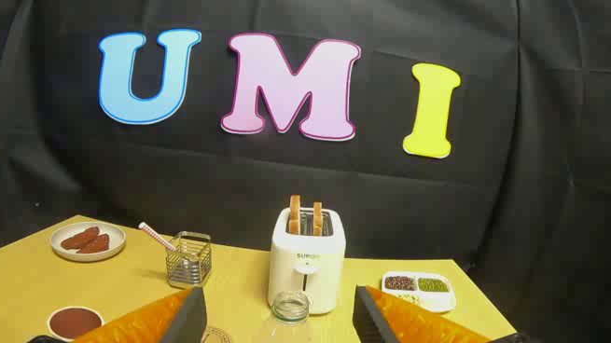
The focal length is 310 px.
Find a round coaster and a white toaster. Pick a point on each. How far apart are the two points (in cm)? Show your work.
Round coaster: pixel (215, 339), depth: about 37.0 cm
White toaster: pixel (307, 255), depth: about 44.5 cm
Offset in the image plane: about 18.8 cm
Depth offset = 44.5 - 37.0 = 7.5 cm
Total distance = sqrt(offset in the image plane^2 + depth offset^2) = sqrt(18.8^2 + 7.5^2) = 20.2 cm
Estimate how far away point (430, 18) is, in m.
0.724
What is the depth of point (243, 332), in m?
0.394
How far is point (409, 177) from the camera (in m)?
0.793
